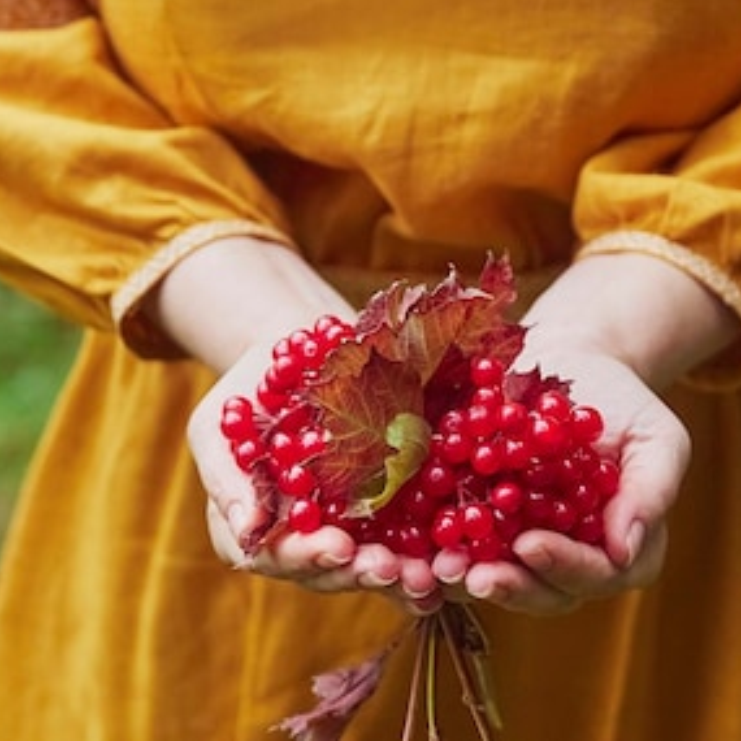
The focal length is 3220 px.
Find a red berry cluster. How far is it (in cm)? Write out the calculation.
Position in the image: (461, 469)
Edge pixels: (222, 427), (617, 484)
Size in the image = √((617 - 222)² + (484 - 427)²) = 399 px
Physical size ≈ 15.7 cm
Distance from the camera = focal length · physical size / size in the image = 3220 · 15.7 / 399 = 126.7 cm
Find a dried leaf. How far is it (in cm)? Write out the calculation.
Position in the image: (404, 378)
Edge pixels: (323, 492), (492, 258)
Size in the image = √((492 - 323)² + (492 - 258)²) = 289 px
Physical size ≈ 11.2 cm
Distance from the camera = focal length · physical size / size in the image = 3220 · 11.2 / 289 = 124.8 cm
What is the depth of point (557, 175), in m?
1.457
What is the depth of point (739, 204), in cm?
141.8
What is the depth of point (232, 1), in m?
1.427
